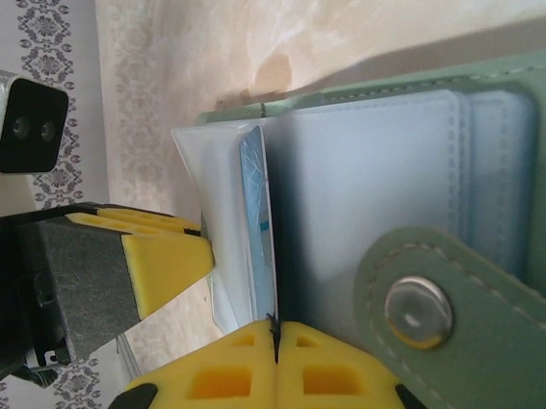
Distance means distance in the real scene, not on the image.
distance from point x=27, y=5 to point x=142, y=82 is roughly four hundred nineteen millimetres
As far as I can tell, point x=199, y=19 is one hundred eighty-nine millimetres from the camera.
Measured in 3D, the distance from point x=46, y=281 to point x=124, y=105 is two hundred ninety-three millimetres.
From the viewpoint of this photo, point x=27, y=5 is five hundred seventy-three millimetres away.
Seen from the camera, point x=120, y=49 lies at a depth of four hundred millimetres.
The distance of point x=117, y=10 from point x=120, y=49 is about thirty-nine millimetres.
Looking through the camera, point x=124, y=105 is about four hundred five millimetres away.
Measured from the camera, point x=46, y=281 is one hundred fifty-five millimetres away.
